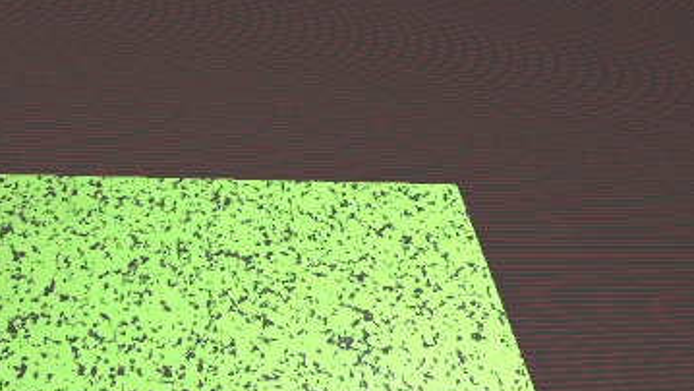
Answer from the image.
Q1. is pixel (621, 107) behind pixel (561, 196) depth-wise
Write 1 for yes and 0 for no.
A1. 1

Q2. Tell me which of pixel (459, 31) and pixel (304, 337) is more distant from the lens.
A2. pixel (459, 31)

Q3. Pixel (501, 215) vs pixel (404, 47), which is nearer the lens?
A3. pixel (501, 215)

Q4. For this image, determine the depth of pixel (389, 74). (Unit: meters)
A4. 2.37

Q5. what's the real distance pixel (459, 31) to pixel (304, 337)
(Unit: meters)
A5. 2.30

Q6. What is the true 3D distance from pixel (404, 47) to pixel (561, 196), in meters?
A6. 0.82

